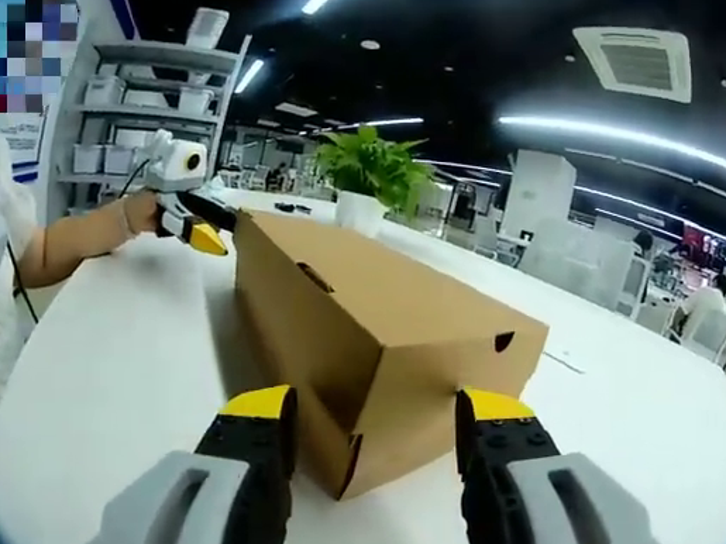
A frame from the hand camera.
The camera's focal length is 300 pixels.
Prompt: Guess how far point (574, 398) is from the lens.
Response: 24.4 centimeters.

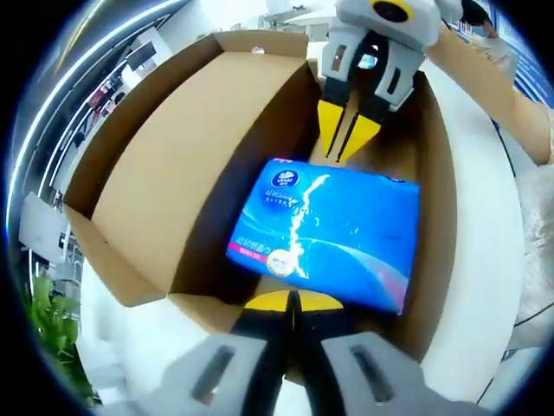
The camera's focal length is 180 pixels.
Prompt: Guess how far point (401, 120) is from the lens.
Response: 20.1 centimeters.

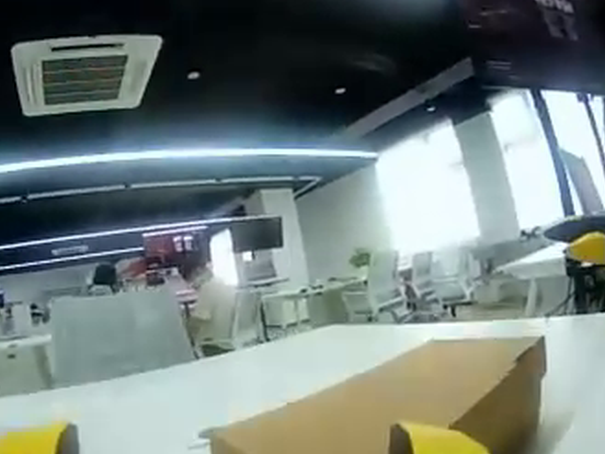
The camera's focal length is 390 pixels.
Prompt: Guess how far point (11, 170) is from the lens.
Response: 305.8 centimeters.

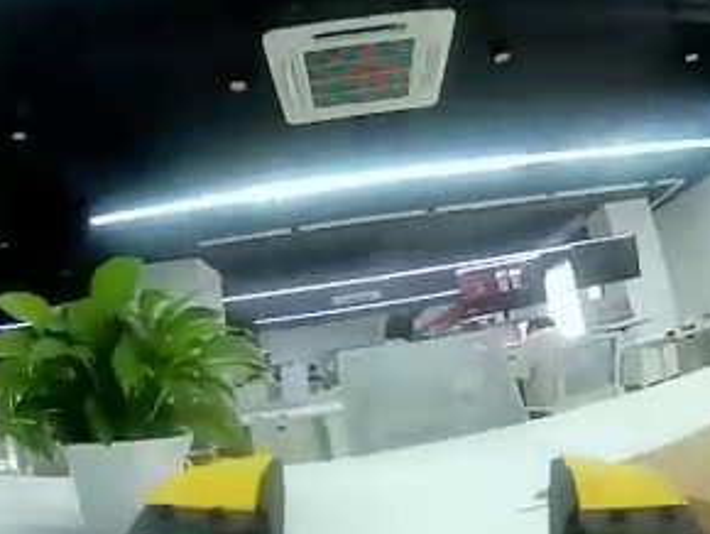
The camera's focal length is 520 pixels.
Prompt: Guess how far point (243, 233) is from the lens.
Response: 504.1 centimeters.

